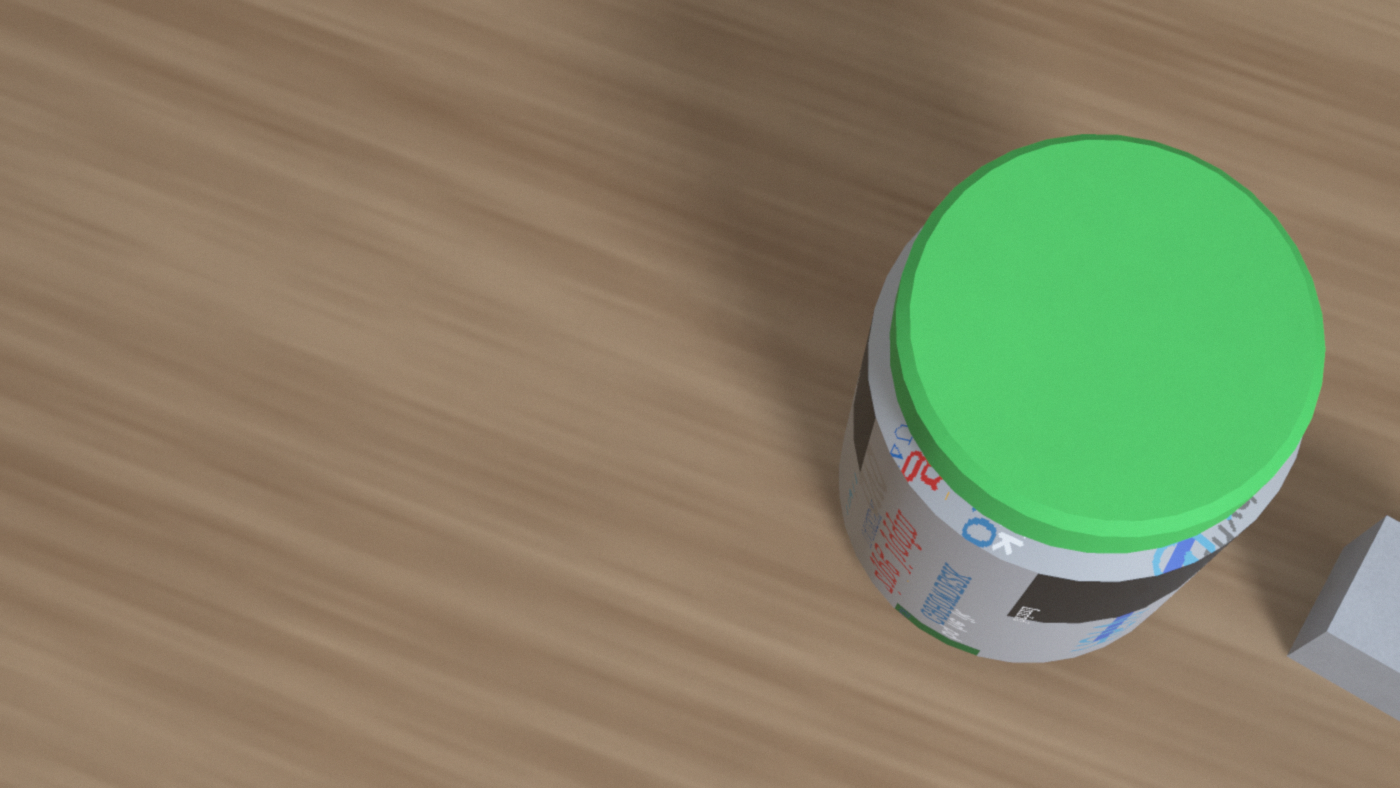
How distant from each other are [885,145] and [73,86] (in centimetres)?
17.8

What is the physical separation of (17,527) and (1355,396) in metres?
0.277

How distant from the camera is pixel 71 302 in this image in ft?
1.344

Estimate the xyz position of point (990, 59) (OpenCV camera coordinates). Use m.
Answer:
(0.064, -0.074, 0.427)

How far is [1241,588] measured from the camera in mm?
390

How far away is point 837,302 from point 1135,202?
11.0 centimetres

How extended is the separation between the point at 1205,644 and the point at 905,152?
12.1 centimetres

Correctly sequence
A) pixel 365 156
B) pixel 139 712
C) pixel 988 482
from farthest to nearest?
pixel 365 156 > pixel 139 712 > pixel 988 482

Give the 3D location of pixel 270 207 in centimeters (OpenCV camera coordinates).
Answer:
(-9.2, -4.0, 41.6)

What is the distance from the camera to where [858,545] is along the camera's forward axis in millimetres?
379

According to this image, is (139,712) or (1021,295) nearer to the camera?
(1021,295)

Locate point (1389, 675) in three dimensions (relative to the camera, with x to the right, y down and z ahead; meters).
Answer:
(0.129, 0.053, 0.363)

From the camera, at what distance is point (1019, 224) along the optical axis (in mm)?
307

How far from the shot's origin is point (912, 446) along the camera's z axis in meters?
0.313

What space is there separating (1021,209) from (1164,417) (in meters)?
0.040

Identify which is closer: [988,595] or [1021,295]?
[1021,295]

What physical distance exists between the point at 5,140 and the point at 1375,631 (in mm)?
300

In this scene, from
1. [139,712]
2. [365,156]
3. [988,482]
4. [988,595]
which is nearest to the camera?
[988,482]

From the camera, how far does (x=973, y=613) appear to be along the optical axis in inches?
13.76

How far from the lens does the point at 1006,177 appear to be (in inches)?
12.17

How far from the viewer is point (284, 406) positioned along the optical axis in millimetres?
403

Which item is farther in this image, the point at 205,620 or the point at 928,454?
the point at 205,620

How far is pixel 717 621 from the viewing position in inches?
15.29
